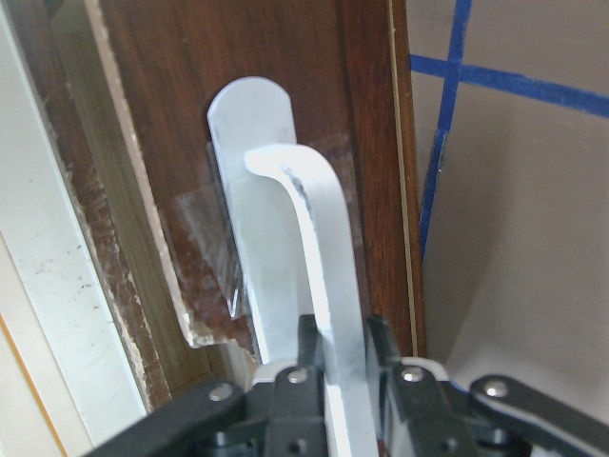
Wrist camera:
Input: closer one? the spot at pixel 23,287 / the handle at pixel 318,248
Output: the handle at pixel 318,248
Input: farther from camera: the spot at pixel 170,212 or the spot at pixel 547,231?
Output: the spot at pixel 547,231
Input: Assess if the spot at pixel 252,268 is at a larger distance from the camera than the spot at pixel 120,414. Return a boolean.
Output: false
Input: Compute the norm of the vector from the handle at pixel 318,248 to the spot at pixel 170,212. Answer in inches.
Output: 1.8 inches
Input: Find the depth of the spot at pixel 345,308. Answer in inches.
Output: 5.2 inches
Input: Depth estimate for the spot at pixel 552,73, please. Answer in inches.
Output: 8.5 inches
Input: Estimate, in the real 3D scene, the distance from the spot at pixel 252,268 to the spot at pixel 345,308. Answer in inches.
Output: 1.4 inches
